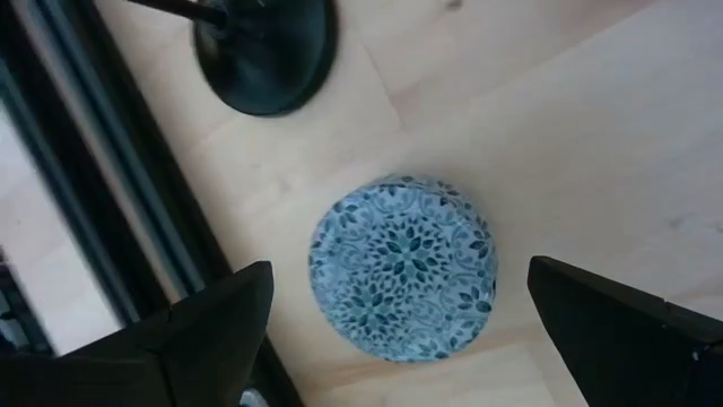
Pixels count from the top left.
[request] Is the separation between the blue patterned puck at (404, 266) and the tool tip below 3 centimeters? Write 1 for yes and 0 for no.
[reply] 1
